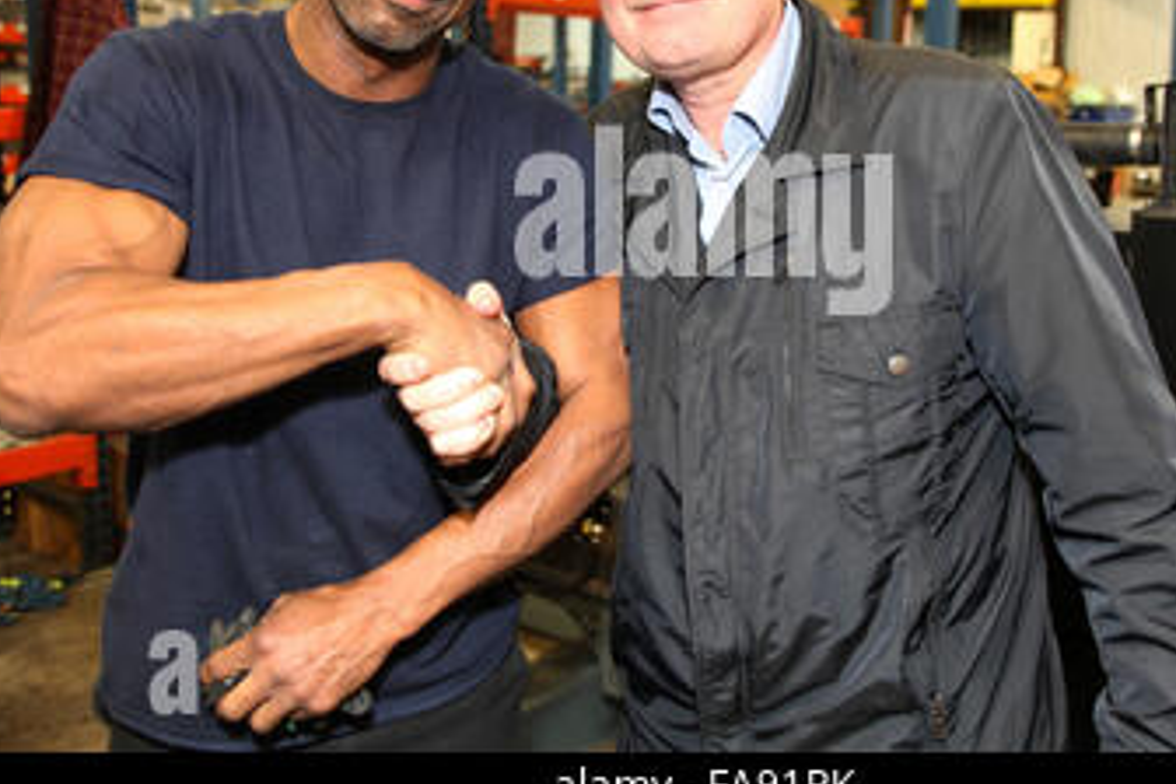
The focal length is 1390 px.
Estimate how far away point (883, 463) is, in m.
1.032
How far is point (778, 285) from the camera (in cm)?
105.5
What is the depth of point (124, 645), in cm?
105.7
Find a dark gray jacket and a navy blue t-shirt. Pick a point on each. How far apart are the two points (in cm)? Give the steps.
Dark gray jacket: at (904, 442), depth ≈ 103.5 cm
Navy blue t-shirt: at (327, 421), depth ≈ 106.0 cm
Offset in the image plane ≈ 43.8 cm
Depth offset = 106.0 − 103.5 = 2.5 cm
Straight-line distance = √(offset in the image plane² + depth offset²) = √(43.8² + 2.5²) = 43.9 cm
